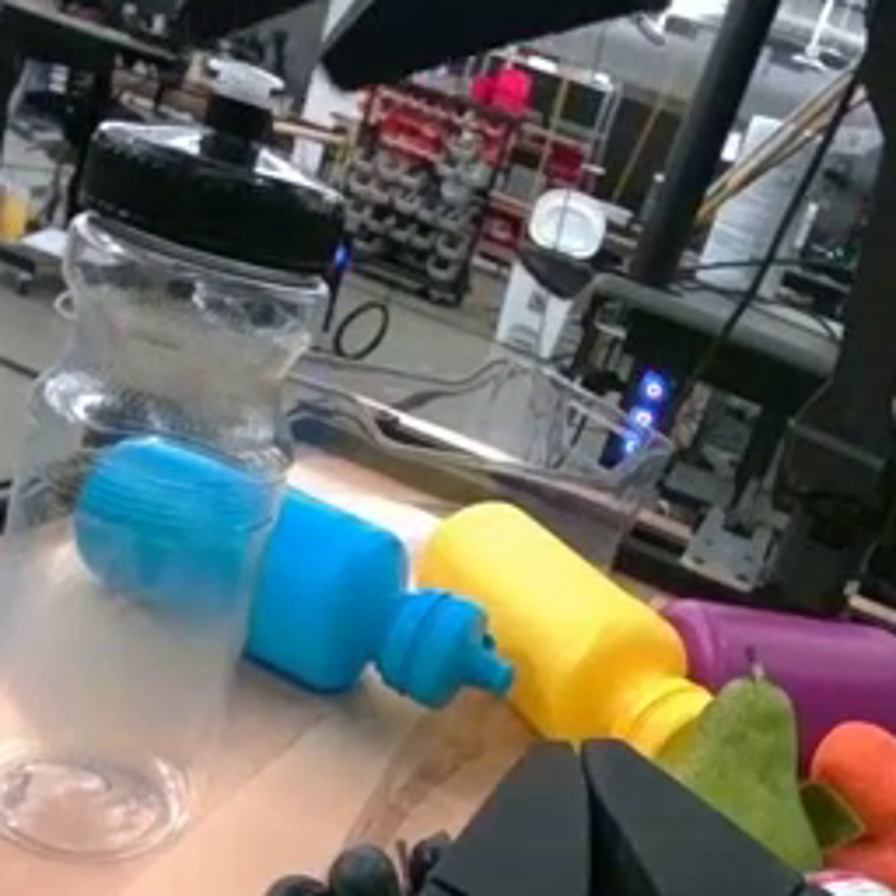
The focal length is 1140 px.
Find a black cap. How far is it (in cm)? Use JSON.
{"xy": [183, 183], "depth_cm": 27.9}
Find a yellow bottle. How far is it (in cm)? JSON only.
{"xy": [589, 645], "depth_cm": 46.7}
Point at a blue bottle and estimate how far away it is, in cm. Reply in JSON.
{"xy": [341, 621], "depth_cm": 46.6}
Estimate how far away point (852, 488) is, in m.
0.692
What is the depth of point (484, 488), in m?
0.791
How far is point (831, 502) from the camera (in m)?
0.710
